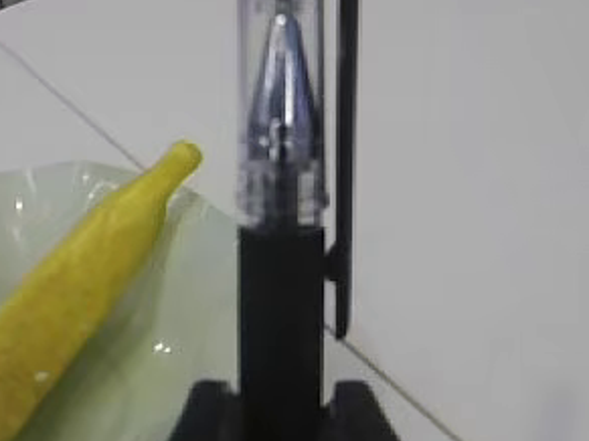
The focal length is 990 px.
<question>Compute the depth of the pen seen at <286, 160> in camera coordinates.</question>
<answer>It's 11.2 cm away.</answer>
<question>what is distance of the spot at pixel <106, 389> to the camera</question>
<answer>Depth: 43.0 cm.</answer>
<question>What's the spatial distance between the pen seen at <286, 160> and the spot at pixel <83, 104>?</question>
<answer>I'd say 55.1 cm.</answer>
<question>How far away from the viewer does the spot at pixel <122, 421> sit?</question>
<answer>I'd estimate 41.2 cm.</answer>
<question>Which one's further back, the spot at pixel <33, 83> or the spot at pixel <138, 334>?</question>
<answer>The farther one is the spot at pixel <33, 83>.</answer>
